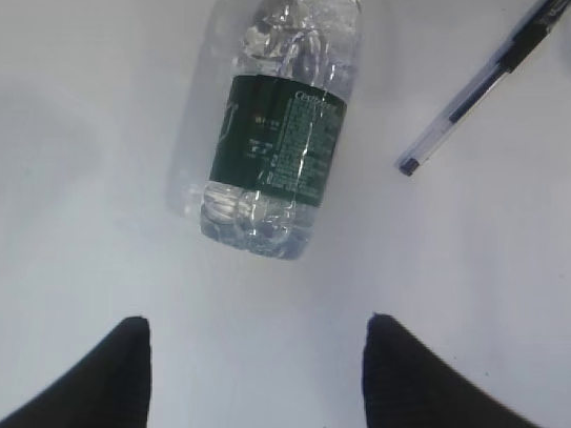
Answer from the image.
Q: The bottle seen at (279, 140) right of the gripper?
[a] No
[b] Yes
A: b
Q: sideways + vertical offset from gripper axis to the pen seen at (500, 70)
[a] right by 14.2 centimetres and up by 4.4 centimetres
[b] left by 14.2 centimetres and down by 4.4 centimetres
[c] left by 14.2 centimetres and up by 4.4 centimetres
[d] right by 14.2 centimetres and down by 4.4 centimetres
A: a
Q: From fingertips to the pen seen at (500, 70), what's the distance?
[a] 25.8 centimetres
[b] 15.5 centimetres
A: a
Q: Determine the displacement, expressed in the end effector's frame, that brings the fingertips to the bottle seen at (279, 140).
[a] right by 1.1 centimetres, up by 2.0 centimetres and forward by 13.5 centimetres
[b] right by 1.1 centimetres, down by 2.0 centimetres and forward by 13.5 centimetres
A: a
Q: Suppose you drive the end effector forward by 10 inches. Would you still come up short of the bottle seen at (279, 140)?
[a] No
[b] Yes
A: a
